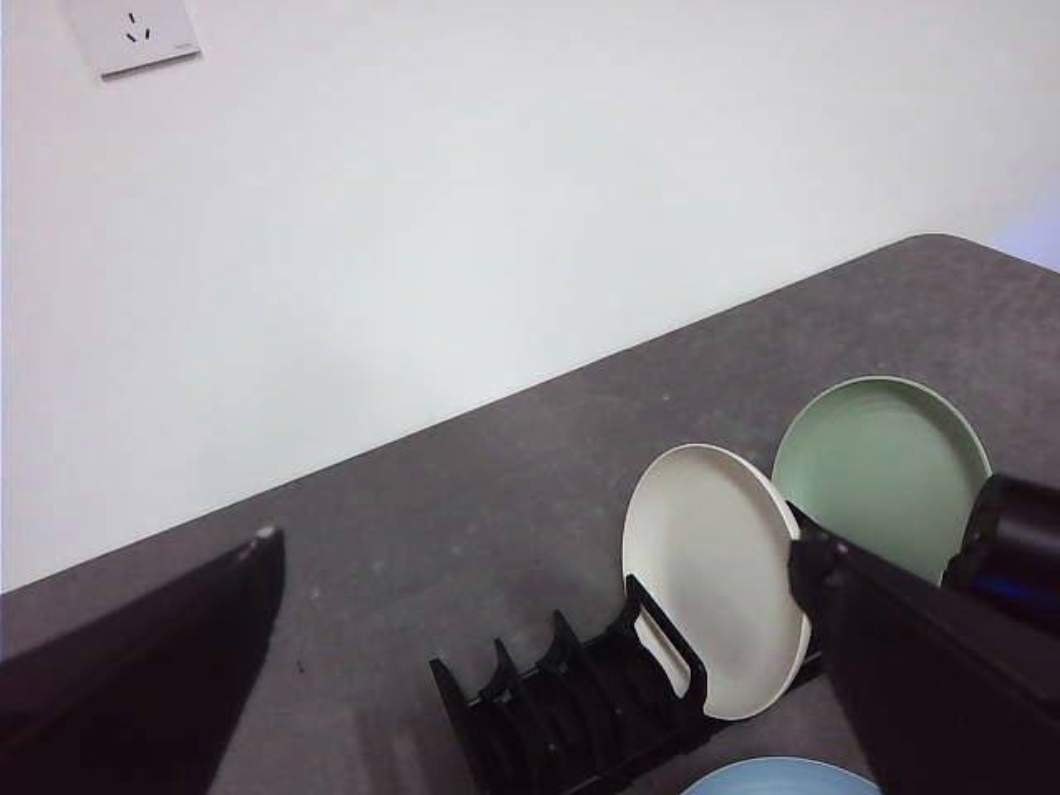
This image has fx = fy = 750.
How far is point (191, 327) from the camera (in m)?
0.766
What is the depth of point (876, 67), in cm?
96.1
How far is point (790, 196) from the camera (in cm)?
101.6
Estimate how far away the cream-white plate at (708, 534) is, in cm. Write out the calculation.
Real span: about 19.2 cm
Edges: (657, 457), (789, 683)
Span in pixels = sqrt((789 - 657)^2 + (683 - 457)^2) = 262 px
Distance = focal length * real span / span in pixels = 750 * 19.2 / 262 = 55.0 cm
